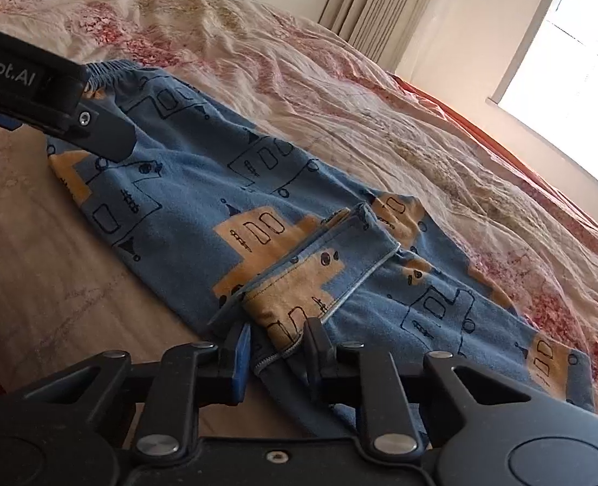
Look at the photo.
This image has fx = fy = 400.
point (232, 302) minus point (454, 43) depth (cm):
-217.8
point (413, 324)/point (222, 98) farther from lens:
point (222, 98)
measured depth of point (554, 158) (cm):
225.5
